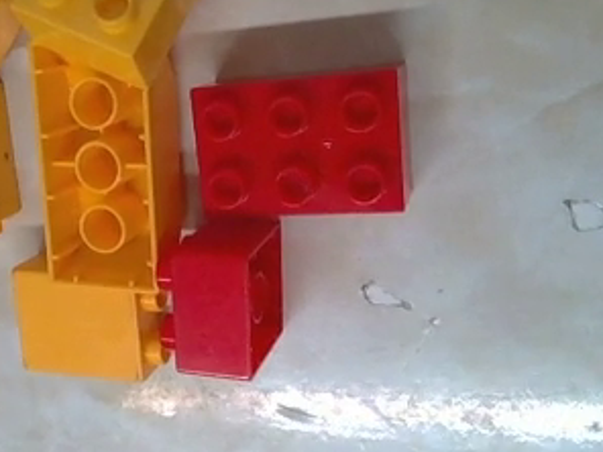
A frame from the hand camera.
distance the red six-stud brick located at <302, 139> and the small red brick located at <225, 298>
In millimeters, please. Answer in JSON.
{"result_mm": 41}
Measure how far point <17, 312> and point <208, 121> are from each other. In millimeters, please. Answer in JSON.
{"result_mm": 83}
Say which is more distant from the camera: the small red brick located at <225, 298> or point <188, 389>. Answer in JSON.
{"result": "point <188, 389>"}
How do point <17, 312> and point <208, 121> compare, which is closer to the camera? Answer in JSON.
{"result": "point <208, 121>"}
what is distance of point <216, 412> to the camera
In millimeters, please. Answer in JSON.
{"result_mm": 232}
